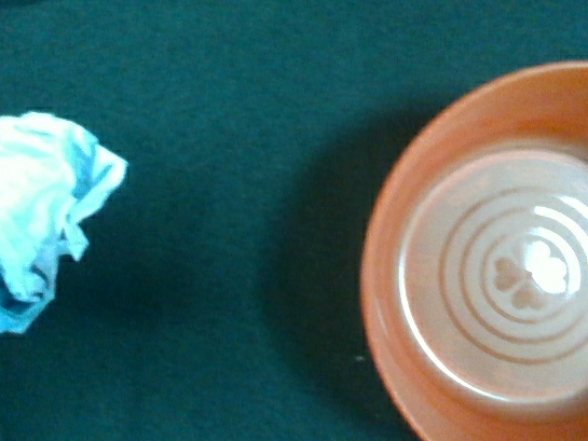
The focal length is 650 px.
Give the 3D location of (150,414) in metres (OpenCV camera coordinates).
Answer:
(-0.048, 0.066, 0.221)

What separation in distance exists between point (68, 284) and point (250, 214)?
6.6cm

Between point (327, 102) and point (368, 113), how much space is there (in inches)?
0.56

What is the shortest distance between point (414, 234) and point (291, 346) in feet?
0.184

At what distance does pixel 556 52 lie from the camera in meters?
0.223

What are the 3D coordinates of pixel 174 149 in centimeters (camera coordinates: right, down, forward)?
(-4.1, -2.4, 22.3)

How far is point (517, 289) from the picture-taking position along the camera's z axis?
22.0cm

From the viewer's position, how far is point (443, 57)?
0.731 ft

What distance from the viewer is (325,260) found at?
222 mm

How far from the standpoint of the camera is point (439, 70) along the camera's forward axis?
223 millimetres

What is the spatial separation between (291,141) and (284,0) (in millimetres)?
48

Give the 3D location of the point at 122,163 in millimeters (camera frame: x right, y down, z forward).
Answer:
(-52, -17, 200)

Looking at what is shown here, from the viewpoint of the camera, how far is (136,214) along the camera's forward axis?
0.222 meters

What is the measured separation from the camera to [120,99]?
0.732 feet

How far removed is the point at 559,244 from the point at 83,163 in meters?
0.156

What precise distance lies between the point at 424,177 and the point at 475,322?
52 millimetres

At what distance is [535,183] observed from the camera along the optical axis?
220 mm

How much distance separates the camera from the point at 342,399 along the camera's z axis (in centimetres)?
22.2
